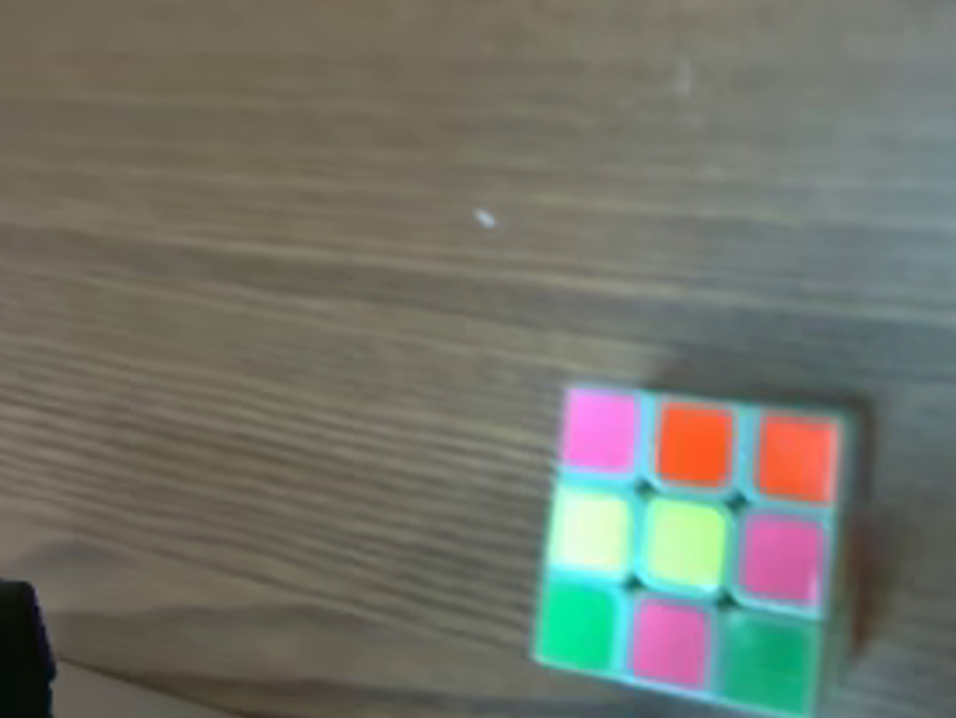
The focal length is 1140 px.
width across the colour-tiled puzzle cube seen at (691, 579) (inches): 2.2
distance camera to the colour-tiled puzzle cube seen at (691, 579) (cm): 21.6
